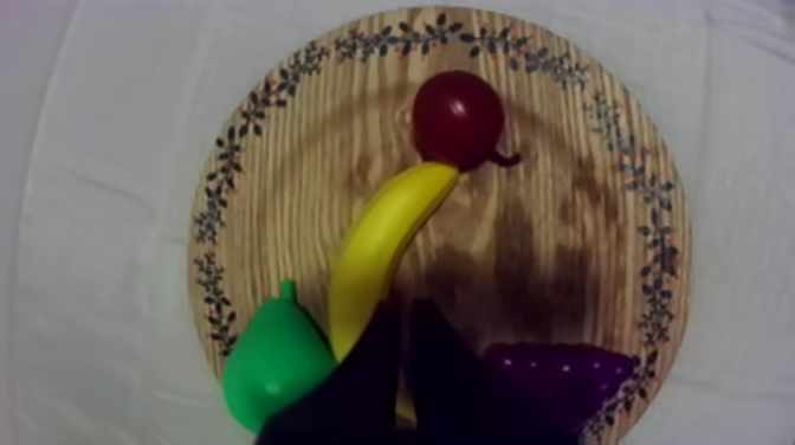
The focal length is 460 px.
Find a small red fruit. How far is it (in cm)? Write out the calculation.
Position in the image: (456, 117)
Edge pixels: (413, 127), (503, 115)
Size in pixels = √((503 − 413)² + (127 − 115)²) = 91 px
Physical size ≈ 4.9 cm
Depth = focal length × physical size / size in pixels = 460 × 4.9 / 91 = 24.8 cm
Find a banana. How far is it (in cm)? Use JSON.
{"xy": [376, 243], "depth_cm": 25.1}
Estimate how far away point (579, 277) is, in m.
0.257
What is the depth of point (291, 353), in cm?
24.8
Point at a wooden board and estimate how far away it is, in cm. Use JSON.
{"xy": [557, 225], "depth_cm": 26.1}
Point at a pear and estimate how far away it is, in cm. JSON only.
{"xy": [273, 372], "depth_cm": 24.1}
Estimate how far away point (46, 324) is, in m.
0.369
